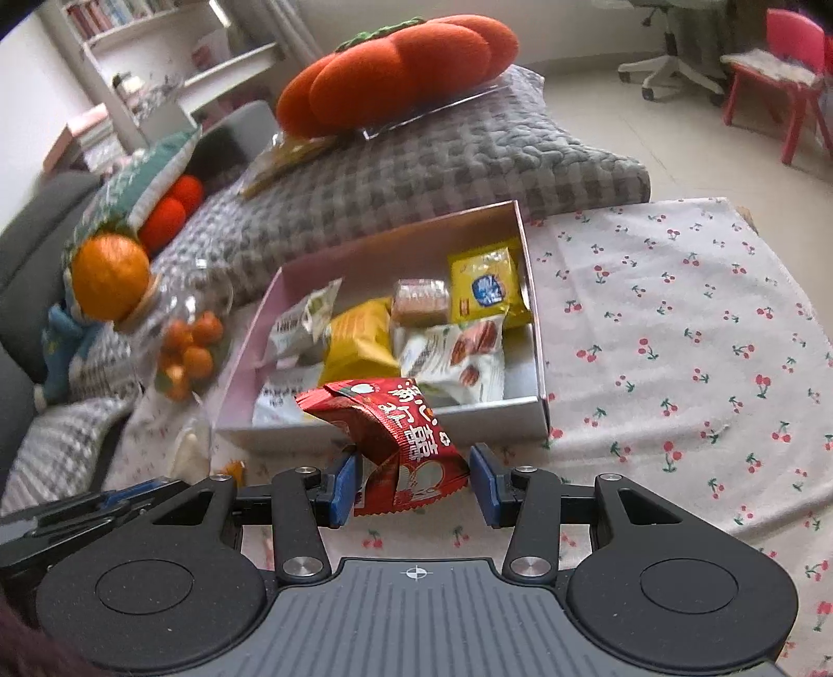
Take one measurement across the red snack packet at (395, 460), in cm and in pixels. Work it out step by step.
True size: about 4.9 cm
Opposite edges: (354, 380), (419, 506)
Size in the image = sqrt((419 - 354)^2 + (506 - 380)^2) = 142 px
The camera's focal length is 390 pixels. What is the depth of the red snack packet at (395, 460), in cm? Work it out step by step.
Depth = focal length * true size / size in the image = 390 * 4.9 / 142 = 13.5 cm
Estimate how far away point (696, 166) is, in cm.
77.3
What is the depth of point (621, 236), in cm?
29.0
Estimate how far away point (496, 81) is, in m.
0.476
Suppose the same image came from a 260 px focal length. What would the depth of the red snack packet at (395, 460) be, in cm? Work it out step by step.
Depth = focal length * true size / size in the image = 260 * 4.9 / 142 = 9.0 cm
